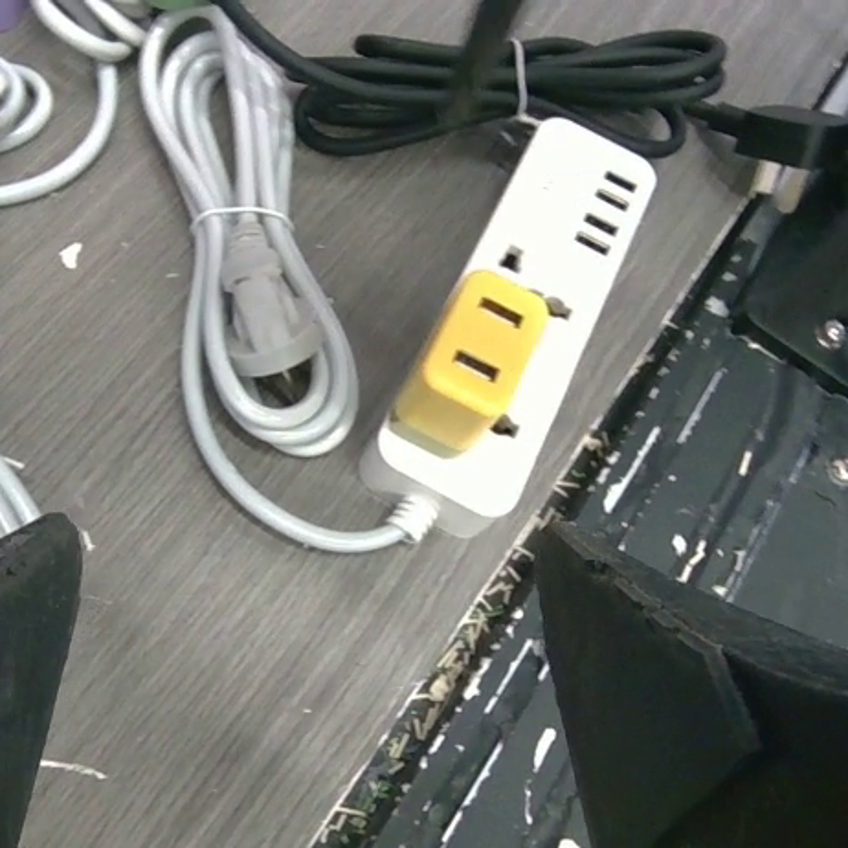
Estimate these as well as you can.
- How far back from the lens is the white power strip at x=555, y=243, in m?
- 0.281 m
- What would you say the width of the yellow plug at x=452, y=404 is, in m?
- 0.026 m
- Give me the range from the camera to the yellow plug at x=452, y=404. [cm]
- 21.3 cm
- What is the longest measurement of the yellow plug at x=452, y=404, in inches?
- 2.1 in
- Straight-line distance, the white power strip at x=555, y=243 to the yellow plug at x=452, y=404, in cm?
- 10.3 cm
